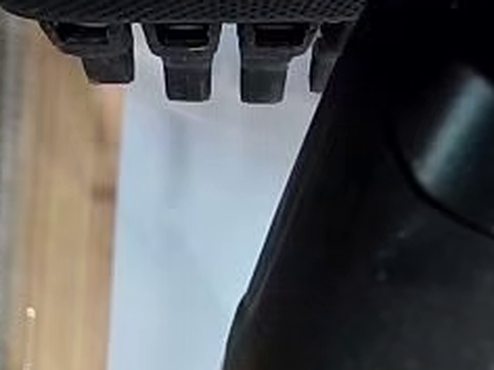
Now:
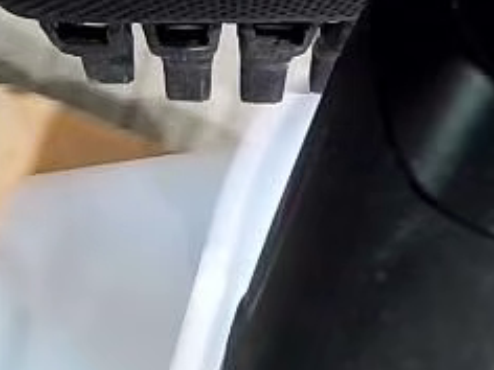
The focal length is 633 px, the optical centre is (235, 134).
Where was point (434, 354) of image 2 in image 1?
on the gripper
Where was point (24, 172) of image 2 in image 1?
out of view
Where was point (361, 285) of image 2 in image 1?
on the gripper
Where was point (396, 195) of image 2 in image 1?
on the gripper
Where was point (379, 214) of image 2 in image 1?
on the gripper
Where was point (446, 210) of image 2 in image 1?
on the gripper
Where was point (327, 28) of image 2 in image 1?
on the gripper
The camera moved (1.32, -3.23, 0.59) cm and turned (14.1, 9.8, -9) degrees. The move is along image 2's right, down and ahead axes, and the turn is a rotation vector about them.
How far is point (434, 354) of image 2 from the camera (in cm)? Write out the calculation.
In image 1: it moves with the camera, so can't triangulate
Estimated depth: about 6.1 cm
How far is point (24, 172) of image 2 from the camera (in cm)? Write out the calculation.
In image 1: out of view, so can't triangulate
Estimated depth: about 44.9 cm
